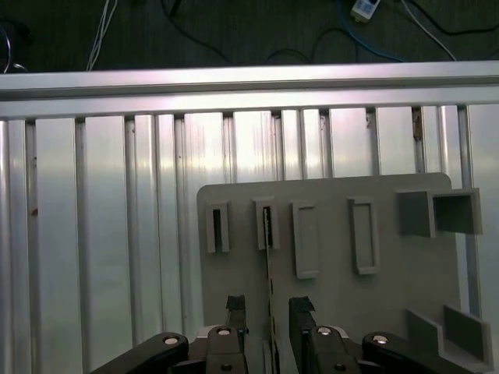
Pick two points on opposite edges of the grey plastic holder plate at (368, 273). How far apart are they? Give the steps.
True size ≈ 20.6 cm
Edges: (202, 281), (457, 267)
Size in pixels = sqrt((457 - 202)^2 + (281 - 267)^2) = 255 px
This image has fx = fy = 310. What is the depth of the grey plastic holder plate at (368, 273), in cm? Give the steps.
Distance from the camera = focal length * true size / size in pixels = 310 * 20.6 / 255 = 25.0 cm
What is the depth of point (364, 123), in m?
0.256
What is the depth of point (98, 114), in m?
0.250
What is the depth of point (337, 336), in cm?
10.8
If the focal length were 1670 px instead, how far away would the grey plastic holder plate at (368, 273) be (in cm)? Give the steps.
Distance from the camera = focal length * true size / size in pixels = 1670 * 20.6 / 255 = 134.9 cm
